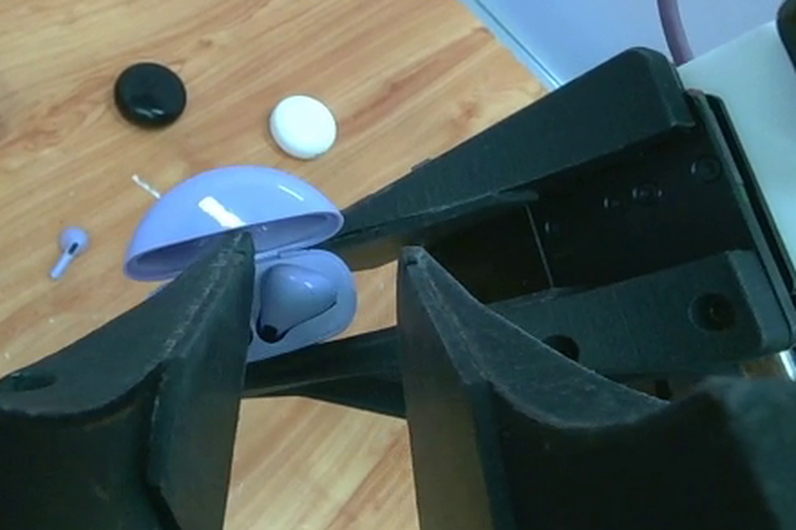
Euclidean distance, fingertips → the white puck at (301, 120), in centimetres?

36.8 centimetres

Euclidean distance, fingertips → the lilac charging case at (288, 217), in centimetres?

1.2 centimetres

Euclidean distance, fingertips → the lilac earbud at (297, 292), in centimetres?

0.8 centimetres

